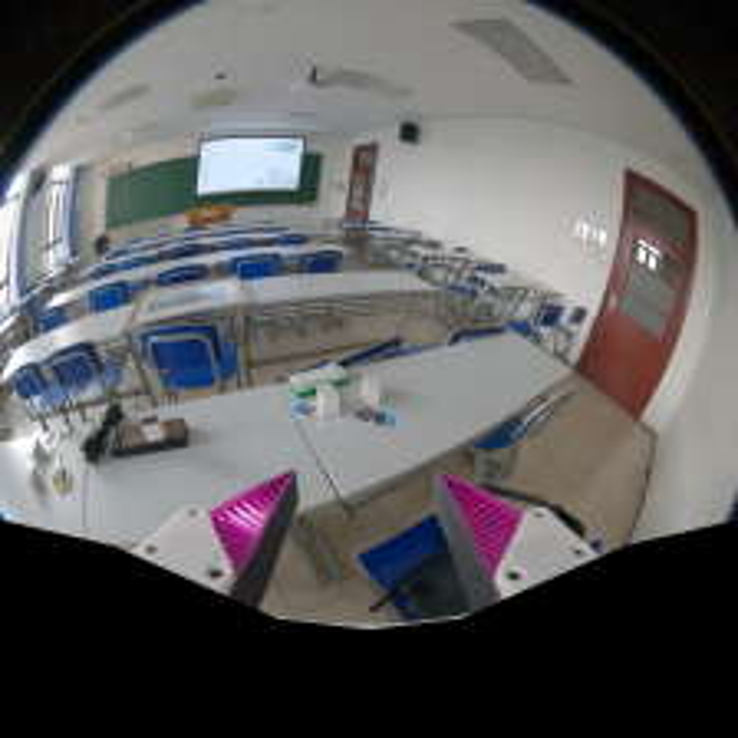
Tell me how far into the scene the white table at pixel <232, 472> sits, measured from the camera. Approx. 0.520 m.
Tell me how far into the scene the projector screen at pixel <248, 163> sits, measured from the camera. Approx. 4.932 m.
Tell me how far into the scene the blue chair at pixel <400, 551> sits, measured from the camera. Approx. 0.793 m.
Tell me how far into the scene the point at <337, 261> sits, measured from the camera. Approx. 2.305 m.
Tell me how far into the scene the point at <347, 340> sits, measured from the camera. Approx. 2.666 m.
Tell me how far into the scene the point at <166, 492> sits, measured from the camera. Approx. 0.431 m.
